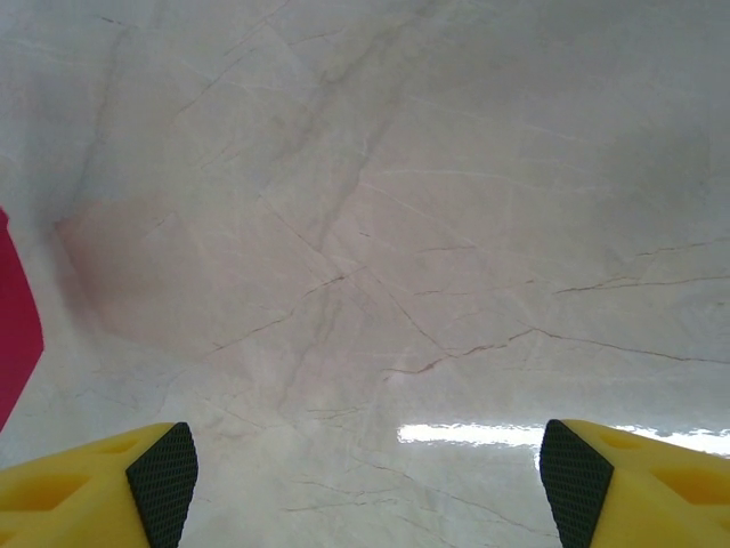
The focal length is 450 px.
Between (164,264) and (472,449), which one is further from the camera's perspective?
(164,264)

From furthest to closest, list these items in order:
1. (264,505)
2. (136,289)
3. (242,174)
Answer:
(136,289)
(264,505)
(242,174)

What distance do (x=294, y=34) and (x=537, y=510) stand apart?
217mm

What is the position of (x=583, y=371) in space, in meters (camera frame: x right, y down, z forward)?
(0.078, 0.033, 0.155)

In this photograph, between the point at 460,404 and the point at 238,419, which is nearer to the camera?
the point at 460,404

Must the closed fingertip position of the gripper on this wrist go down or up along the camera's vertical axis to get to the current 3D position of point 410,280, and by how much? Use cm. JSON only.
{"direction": "up", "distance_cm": 3.3}

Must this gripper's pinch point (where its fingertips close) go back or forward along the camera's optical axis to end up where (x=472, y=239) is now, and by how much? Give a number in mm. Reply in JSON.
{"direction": "forward", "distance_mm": 73}

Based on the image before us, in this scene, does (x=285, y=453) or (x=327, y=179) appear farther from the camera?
(x=285, y=453)

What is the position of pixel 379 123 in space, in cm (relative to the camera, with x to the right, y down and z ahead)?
(0.8, -6.0, 17.6)

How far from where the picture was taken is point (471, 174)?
0.530ft

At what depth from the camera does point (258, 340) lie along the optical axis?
0.774ft

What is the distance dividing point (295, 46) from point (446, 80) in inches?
2.77

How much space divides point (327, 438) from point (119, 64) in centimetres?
23.5

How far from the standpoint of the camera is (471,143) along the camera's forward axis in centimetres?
15.9

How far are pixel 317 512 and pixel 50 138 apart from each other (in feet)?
0.97

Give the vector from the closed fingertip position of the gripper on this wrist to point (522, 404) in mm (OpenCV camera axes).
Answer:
(60, 14, 76)

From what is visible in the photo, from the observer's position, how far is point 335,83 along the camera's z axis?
182 millimetres

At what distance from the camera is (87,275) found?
1.026ft

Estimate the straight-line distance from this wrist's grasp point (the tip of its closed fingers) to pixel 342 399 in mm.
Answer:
124

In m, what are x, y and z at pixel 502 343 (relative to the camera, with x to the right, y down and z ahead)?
(0.054, 0.025, 0.168)

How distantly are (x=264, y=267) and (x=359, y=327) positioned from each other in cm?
5.9

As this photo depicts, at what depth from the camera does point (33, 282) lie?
0.36 meters

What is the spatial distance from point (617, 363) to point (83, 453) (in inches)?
6.01

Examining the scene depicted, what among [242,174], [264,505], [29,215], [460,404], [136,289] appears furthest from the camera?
[29,215]

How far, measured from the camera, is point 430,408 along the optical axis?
0.19 m

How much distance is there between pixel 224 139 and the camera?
22.0 centimetres

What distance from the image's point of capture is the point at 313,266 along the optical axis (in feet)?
0.68
